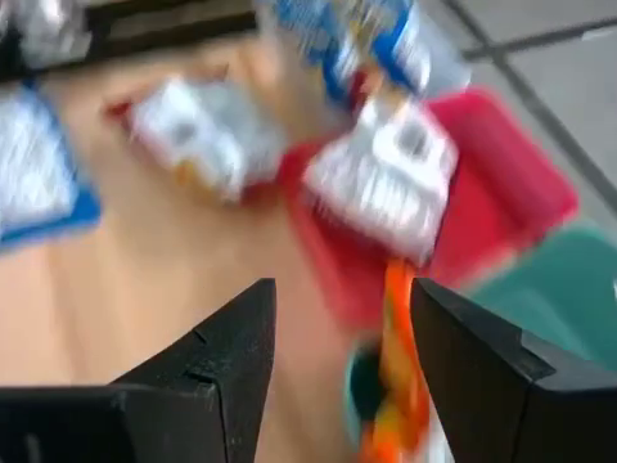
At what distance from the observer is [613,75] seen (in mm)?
1737

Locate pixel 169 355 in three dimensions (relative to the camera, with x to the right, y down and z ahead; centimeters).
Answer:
(-2.2, 2.0, 6.7)

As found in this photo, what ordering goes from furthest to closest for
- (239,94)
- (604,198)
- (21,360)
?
(604,198), (239,94), (21,360)

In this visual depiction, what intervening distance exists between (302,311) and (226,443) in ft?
0.780

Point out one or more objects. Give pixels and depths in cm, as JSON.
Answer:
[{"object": "orange packet", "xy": [395, 367], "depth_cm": 21.3}]

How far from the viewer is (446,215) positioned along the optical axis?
34.3 cm

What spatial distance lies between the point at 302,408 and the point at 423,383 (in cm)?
10.1

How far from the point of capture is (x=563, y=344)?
30.1cm

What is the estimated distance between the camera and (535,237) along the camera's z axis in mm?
274

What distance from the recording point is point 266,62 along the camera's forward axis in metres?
0.407

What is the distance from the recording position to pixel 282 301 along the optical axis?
0.992ft

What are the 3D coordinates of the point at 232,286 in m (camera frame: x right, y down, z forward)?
(-0.055, 0.039, 0.304)

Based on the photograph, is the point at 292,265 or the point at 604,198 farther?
the point at 604,198

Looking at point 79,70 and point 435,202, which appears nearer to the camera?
point 435,202

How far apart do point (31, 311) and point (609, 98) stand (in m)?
2.055

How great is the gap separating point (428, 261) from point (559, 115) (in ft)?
5.319

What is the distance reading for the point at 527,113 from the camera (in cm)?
157.8

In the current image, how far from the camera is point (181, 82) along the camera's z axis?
0.335 m
